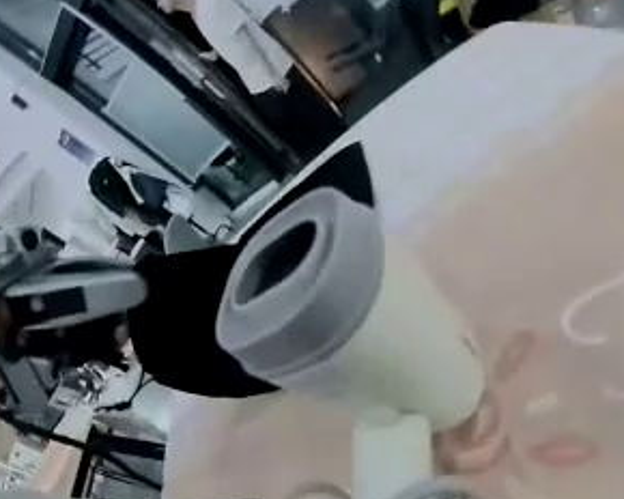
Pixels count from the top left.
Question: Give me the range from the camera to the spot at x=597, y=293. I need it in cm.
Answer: 13 cm.

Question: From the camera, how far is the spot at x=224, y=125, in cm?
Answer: 314 cm.

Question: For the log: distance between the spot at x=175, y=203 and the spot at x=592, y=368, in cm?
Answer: 351 cm.

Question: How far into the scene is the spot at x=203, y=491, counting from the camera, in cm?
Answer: 24 cm.

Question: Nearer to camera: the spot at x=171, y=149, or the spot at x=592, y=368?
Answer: The spot at x=592, y=368.

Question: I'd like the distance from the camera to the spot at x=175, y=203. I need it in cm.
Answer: 325 cm.

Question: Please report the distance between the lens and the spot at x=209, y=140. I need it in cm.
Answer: 337 cm.

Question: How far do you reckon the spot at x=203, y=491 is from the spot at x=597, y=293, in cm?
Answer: 34 cm.

